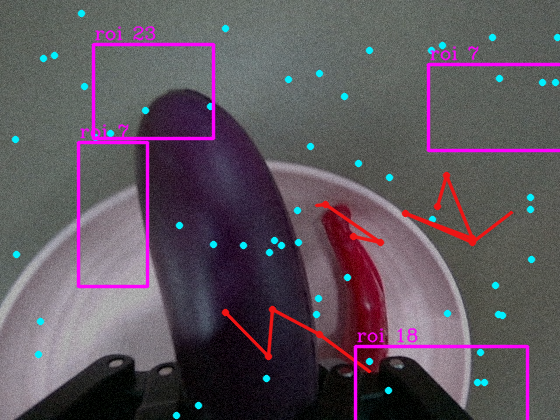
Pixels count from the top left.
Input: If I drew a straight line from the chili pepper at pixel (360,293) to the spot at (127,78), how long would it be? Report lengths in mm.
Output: Best guess: 135mm.
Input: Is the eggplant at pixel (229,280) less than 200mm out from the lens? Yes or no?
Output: yes
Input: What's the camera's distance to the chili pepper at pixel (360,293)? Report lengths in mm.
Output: Around 153mm.
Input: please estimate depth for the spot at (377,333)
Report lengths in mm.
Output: Somewhere near 152mm.
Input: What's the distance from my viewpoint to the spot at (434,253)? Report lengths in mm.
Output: 142mm.
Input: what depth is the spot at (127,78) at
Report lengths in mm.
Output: That's 136mm.
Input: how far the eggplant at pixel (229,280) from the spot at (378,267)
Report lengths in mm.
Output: Around 91mm, point to point.
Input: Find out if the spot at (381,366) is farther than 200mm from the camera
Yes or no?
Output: no
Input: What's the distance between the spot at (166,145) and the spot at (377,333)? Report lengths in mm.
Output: It comes to 120mm.
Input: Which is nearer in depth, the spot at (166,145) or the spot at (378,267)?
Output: It's the spot at (166,145).
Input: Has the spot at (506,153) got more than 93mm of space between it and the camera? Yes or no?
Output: yes
